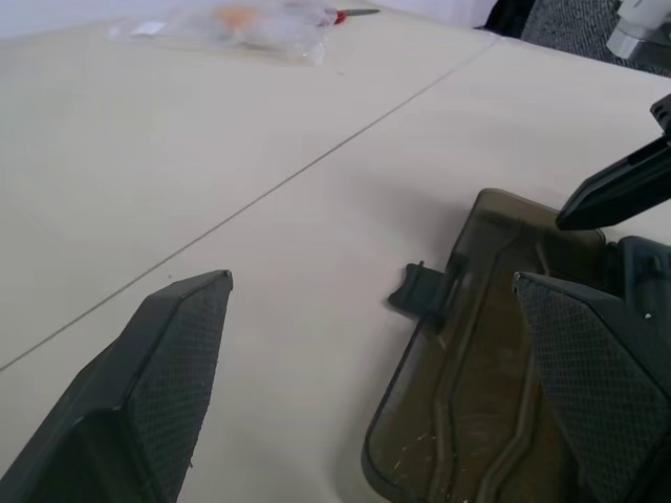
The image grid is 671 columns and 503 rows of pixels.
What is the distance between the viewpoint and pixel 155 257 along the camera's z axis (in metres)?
0.216

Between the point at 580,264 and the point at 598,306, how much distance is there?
18.5 centimetres

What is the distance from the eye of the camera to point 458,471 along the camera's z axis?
0.144m

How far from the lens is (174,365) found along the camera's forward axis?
0.068 metres

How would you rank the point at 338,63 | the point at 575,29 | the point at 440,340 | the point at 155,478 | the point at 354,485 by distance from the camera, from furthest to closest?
the point at 575,29 > the point at 338,63 > the point at 440,340 > the point at 354,485 > the point at 155,478

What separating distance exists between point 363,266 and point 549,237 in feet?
0.391

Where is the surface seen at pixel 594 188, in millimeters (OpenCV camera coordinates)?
(142, -36, 225)

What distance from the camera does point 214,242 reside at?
0.228 m

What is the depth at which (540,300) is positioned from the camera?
0.091 m

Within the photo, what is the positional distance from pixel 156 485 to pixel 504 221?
9.61 inches

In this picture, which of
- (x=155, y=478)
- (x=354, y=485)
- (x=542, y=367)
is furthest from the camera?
(x=354, y=485)

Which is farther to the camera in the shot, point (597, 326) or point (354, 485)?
point (354, 485)

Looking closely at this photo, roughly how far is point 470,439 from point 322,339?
7.2cm

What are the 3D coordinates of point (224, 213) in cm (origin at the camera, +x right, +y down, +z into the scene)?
(-6.7, -2.4, 24.8)

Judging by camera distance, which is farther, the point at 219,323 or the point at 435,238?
the point at 435,238

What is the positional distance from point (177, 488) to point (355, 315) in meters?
0.135

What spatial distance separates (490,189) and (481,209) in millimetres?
29

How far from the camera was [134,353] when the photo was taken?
0.204 ft

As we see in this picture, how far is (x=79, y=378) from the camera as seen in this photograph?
0.202 feet

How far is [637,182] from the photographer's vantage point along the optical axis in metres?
0.207

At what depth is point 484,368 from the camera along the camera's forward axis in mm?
176

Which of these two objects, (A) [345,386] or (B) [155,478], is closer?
(B) [155,478]

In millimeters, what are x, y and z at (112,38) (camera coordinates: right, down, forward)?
(-250, -241, 455)
